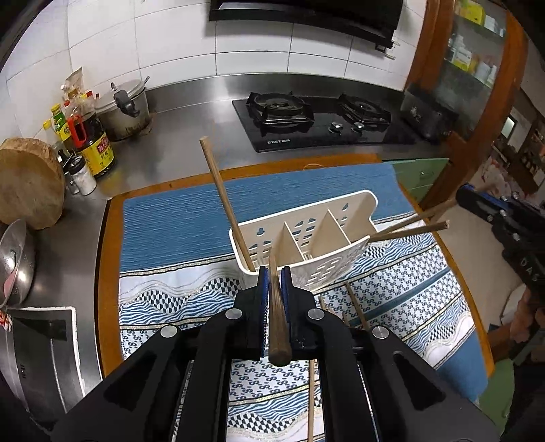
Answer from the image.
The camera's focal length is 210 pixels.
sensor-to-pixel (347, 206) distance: 0.279 m.
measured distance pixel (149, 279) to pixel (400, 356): 0.365 m.
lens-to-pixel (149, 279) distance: 0.304 m.
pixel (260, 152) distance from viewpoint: 0.573 m.
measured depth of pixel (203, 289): 0.309 m.
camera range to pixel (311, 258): 0.339 m.
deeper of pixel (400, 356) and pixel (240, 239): Pixel (240, 239).
